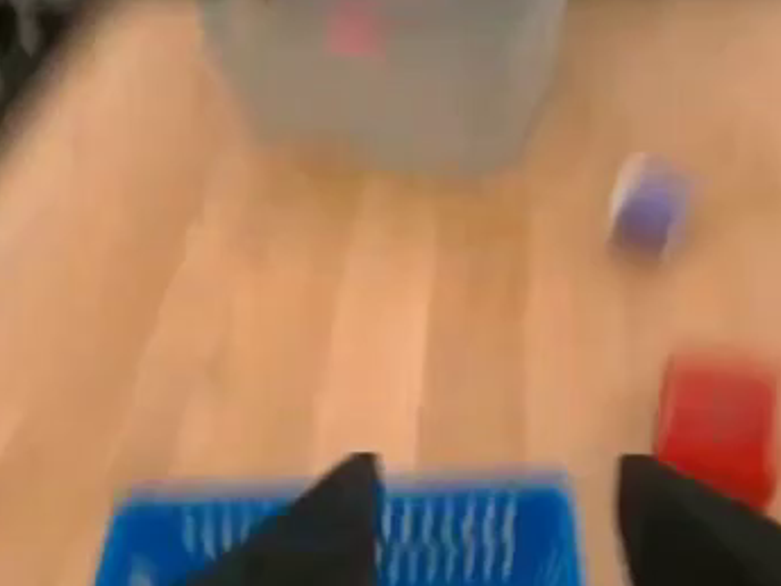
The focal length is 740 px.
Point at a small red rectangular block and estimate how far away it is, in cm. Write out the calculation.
Location: (718, 396)
Endpoints: (656, 426), (771, 436)
Apparent size = √((771 - 656)² + (436 - 426)²) = 115 px
True size ≈ 4.2 cm
Distance from the camera = focal length × true size / apparent size = 740 × 4.2 / 115 = 27.0 cm
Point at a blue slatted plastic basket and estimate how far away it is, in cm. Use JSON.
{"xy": [480, 580], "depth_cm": 26.6}
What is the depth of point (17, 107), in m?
0.498
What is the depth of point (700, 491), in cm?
9.0
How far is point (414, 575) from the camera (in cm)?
26.7
